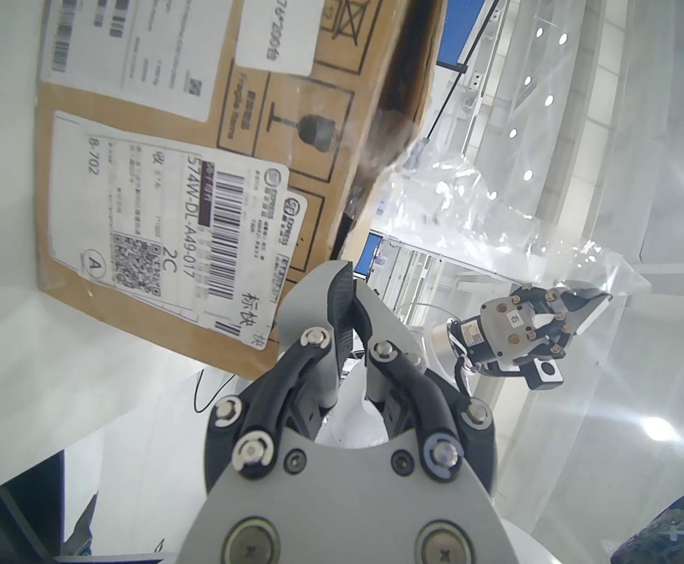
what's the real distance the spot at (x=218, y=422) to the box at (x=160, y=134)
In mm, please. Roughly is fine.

Just about 112 millimeters.

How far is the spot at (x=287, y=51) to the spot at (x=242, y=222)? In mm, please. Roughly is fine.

My estimate is 64 millimeters.

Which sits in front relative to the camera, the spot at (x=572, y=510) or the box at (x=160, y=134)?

The box at (x=160, y=134).

